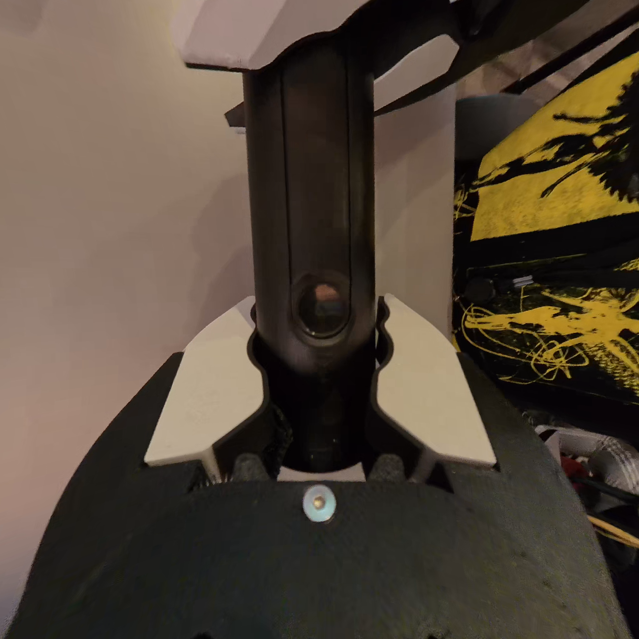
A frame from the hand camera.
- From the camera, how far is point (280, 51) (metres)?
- 0.073 metres
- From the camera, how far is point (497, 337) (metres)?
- 0.301 metres
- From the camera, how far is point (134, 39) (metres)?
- 0.172 metres
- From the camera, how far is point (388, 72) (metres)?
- 0.099 metres
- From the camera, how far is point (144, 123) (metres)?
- 0.178 metres
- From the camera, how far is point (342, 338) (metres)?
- 0.085 metres
